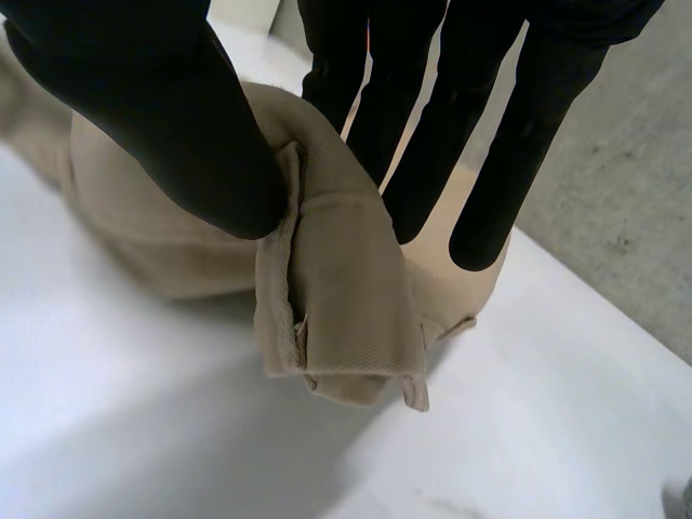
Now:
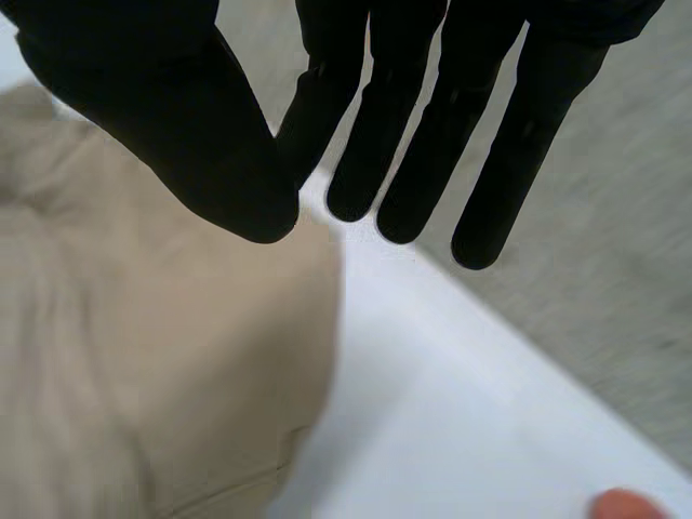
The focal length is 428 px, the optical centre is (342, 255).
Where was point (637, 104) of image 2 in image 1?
out of view
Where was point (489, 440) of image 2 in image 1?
[635, 404]
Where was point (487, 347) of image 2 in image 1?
[611, 329]
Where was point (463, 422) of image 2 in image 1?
[610, 385]
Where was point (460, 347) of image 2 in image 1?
[589, 325]
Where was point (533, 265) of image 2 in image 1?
[653, 255]
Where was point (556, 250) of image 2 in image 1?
[679, 240]
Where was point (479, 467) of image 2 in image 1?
[633, 423]
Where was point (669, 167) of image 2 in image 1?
out of view
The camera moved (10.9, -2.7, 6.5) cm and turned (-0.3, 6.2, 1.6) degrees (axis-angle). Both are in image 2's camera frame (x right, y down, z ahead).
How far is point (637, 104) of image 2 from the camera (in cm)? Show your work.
In image 1: out of view, so can't triangulate
Depth by eye ~ 45.7 cm
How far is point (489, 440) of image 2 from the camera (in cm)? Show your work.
In image 1: (635, 404)
Lens distortion: small
Without the rotation = (635, 404) rotated by (0.3, -6.2, -1.6) degrees = (575, 385)
Parallax in x = 575 - 489 = 86 px
Pixels from centre = 575 - 342 = 233 px
Depth = (focal length * move right - pixels from centre * move ahead) / parallax = (428 * 10.9 - 233 * 6.5) / 86 = (4665.2 - 1514.5) / 86 = 3150.7 / 86 = 36.6 cm
